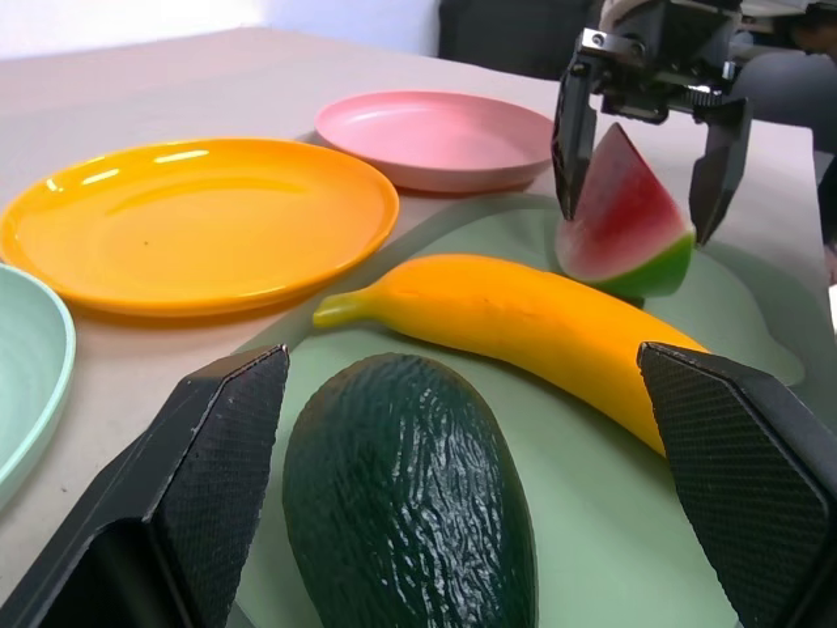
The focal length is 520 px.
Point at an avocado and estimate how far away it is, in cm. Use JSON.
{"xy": [408, 517], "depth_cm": 10.1}
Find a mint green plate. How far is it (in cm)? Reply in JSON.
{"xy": [35, 323], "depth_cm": 18.0}
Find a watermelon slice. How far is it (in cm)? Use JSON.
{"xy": [641, 254], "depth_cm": 20.7}
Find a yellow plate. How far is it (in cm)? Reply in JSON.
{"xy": [196, 228], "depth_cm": 27.5}
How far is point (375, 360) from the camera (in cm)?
13.9
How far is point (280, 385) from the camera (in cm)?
10.6
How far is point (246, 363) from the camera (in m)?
0.09
